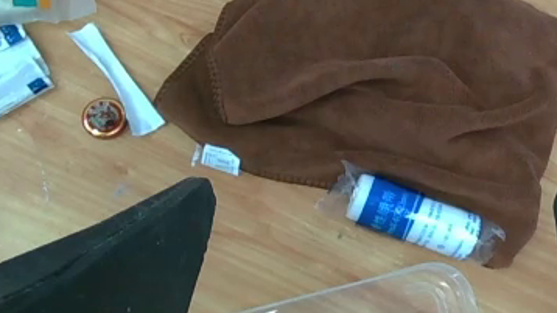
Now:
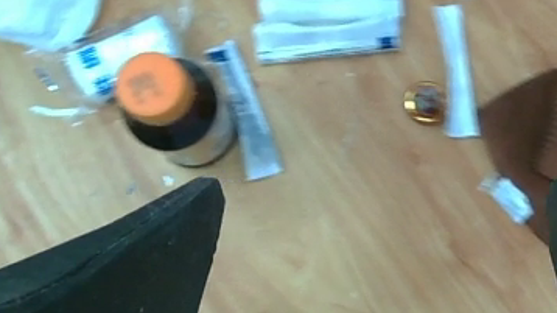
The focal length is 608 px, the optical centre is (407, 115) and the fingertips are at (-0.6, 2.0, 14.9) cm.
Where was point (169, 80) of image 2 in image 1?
out of view
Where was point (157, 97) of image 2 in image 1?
out of view
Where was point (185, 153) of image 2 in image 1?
out of view
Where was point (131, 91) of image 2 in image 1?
out of view
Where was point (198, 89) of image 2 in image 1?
out of view
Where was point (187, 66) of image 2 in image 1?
out of view
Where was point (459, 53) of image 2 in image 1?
[114, 62]
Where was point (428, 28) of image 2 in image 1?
[75, 54]
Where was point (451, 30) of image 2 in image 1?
[97, 46]
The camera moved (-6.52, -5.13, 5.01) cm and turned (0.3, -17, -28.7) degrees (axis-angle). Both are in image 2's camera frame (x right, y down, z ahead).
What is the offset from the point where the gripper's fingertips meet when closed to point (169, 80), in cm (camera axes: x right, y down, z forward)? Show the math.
Match in image 1: out of view, so can't triangulate
Depth ≈ 25.2 cm
Right of the camera = (x − centre x) × depth ÷ focal length = (169 − 407) × 25.2 ÷ 608 = -9.9 cm
Down from the camera = (y − centre y) × depth ÷ focal length = (80 − 115) × 25.2 ÷ 608 = -1.5 cm
Offset = (right, down, depth) − fingertips = (-9.9, -1.5, 25.2) − (-0.6, 2.0, 14.9) = (-9.3, -3.5, 10.3) cm
Between the fingers? no
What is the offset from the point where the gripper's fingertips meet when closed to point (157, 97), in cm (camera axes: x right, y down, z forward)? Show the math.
Match in image 1: out of view, so can't triangulate
Depth ≈ 25.0 cm
Right of the camera = (x − centre x) × depth ÷ focal length = (157 − 407) × 25.0 ÷ 608 = -10.3 cm
Down from the camera = (y − centre y) × depth ÷ focal length = (97 − 115) × 25.0 ÷ 608 = -0.7 cm
Offset = (right, down, depth) − fingertips = (-10.3, -0.7, 25.0) − (-0.6, 2.0, 14.9) = (-9.7, -2.7, 10.1) cm
Between the fingers? no
